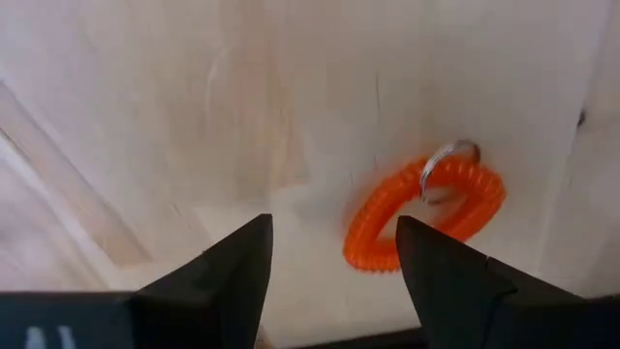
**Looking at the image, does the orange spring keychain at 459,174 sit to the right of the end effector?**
Yes.

